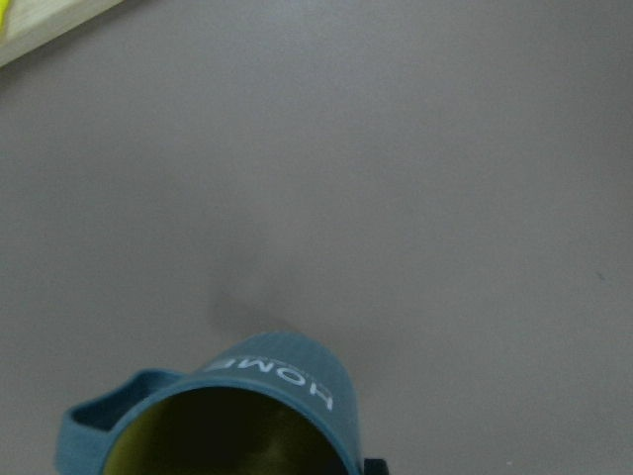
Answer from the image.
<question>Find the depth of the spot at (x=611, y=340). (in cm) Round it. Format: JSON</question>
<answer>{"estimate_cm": 25}</answer>
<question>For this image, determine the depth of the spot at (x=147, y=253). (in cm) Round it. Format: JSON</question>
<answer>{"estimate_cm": 26}</answer>
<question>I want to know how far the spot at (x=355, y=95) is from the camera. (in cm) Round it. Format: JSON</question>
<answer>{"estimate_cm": 26}</answer>
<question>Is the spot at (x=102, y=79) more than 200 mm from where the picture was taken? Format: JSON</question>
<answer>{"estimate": true}</answer>
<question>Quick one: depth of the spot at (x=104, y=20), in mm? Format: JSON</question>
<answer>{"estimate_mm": 266}</answer>
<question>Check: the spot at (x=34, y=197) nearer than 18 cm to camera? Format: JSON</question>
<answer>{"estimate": false}</answer>
